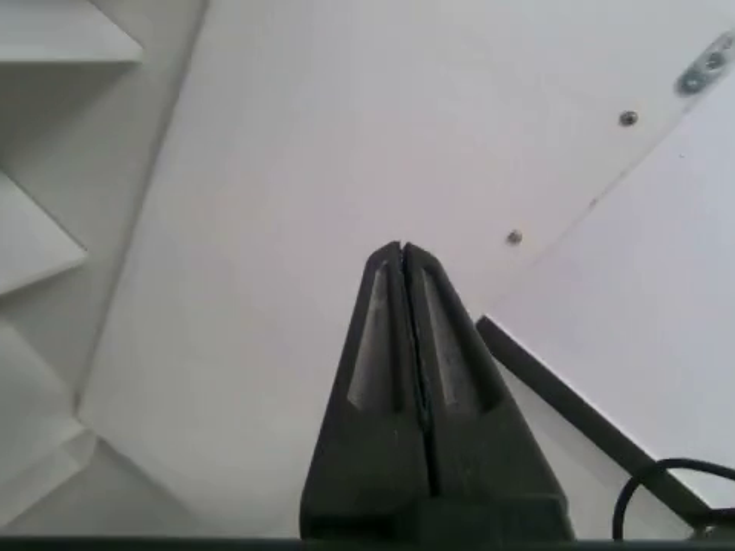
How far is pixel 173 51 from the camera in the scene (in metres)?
0.328

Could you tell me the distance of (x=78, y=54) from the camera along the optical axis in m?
0.299

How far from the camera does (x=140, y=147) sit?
0.362 meters

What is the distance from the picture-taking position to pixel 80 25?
29.5cm
